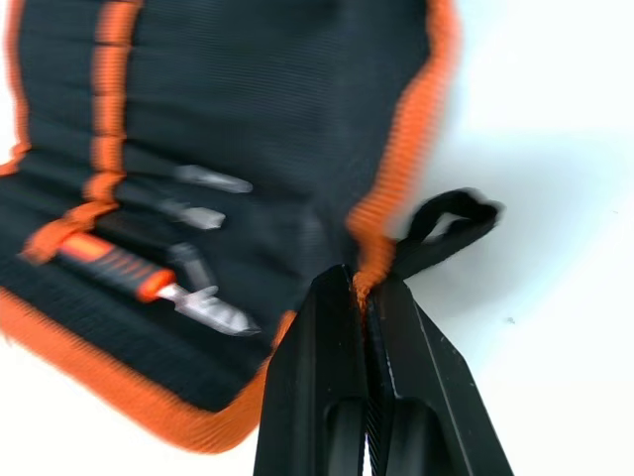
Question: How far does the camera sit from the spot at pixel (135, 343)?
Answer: It's 11.4 centimetres away.

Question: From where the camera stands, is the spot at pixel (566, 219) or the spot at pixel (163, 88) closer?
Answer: The spot at pixel (566, 219) is closest.

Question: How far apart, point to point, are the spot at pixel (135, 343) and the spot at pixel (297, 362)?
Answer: Somewhere around 7.3 centimetres.

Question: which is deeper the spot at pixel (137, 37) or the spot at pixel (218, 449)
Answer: The spot at pixel (137, 37).

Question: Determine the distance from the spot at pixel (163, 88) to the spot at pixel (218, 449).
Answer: They're about 11.2 centimetres apart.

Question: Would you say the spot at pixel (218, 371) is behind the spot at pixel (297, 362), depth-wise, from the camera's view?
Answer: yes

